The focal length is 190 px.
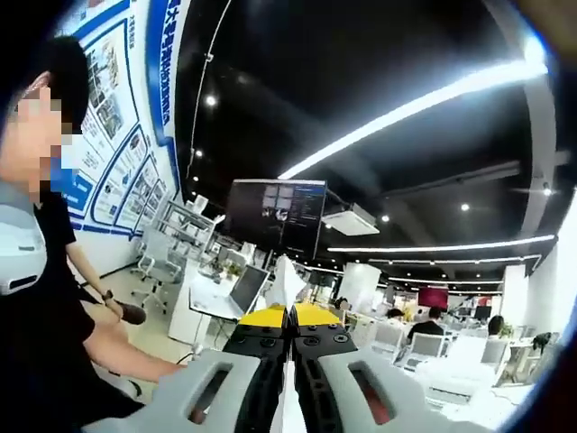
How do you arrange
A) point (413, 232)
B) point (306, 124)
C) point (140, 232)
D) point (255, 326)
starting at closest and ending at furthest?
point (255, 326)
point (306, 124)
point (140, 232)
point (413, 232)

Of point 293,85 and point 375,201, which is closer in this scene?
point 293,85

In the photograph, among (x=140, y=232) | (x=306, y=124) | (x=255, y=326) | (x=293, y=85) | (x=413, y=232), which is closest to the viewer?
(x=255, y=326)

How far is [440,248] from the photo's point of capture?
10.193 feet

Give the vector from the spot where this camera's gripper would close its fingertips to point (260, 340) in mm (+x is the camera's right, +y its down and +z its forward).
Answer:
(-23, -4, -59)

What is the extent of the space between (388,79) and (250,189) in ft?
5.546

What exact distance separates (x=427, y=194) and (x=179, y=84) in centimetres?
373.4

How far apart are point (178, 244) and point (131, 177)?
3043 millimetres

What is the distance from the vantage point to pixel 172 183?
160.16 inches

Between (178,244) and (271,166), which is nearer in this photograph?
(271,166)

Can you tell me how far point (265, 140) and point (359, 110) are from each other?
1.531 meters

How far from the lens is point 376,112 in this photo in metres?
1.698

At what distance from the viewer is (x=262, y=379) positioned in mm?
49

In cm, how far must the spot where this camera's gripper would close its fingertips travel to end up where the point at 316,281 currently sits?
502.8

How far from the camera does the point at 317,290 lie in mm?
4679

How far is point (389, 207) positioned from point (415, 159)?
3.938ft

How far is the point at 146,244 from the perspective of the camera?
2386 mm

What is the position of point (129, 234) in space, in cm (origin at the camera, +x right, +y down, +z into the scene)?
(-266.1, 24.4, 234.1)

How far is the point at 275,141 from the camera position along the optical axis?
273.9 cm

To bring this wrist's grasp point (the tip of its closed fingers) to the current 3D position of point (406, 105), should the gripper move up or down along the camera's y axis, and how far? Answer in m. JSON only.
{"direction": "up", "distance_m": 0.945}

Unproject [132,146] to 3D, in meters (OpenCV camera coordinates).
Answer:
(-1.655, -0.774, 1.398)

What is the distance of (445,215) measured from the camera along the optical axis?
2.481 m

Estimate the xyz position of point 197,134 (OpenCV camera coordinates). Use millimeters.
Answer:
(-1726, -1606, 3059)

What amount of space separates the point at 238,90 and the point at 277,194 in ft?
6.494

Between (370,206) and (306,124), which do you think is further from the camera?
(370,206)

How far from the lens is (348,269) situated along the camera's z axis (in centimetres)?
542.9

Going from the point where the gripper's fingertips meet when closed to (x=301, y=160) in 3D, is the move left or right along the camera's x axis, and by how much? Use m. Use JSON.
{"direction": "right", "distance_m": 0.153}
